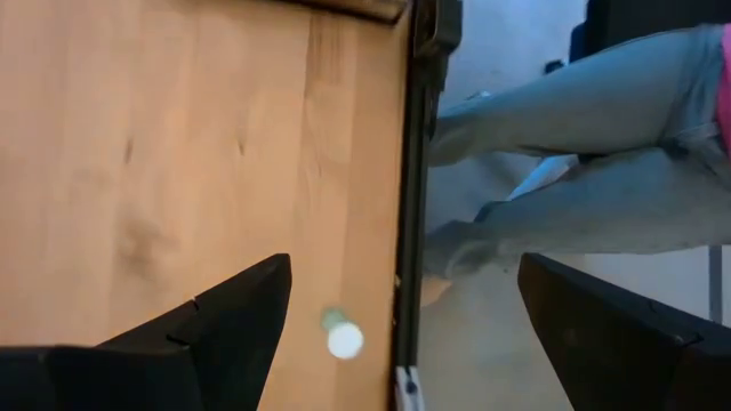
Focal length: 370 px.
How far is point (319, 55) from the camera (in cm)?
34.7
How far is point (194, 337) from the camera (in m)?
0.060
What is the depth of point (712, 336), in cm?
6.2
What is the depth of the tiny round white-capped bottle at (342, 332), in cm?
28.0
